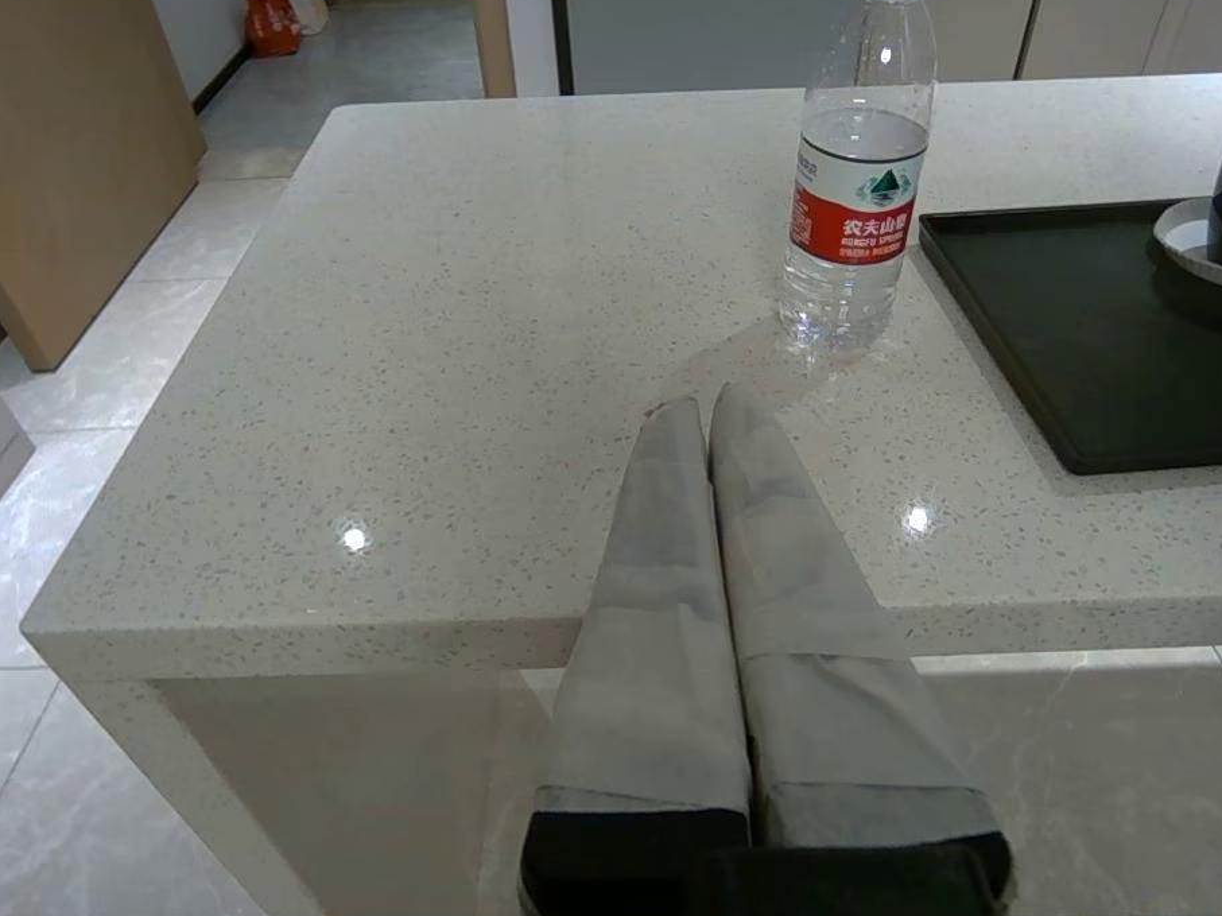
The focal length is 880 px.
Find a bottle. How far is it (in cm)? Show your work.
Position in the image: (872, 92)
Edge pixels: (799, 153), (920, 169)
Size in pixels = √((920 − 799)² + (169 − 153)²) = 122 px
True size ≈ 5.8 cm
Depth = focal length × true size ÷ size in pixels = 880 × 5.8 ÷ 122 = 41.8 cm
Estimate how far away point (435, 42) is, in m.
3.092
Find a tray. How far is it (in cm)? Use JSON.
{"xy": [1171, 372], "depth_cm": 47.2}
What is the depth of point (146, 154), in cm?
205.7
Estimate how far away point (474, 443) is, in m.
0.430
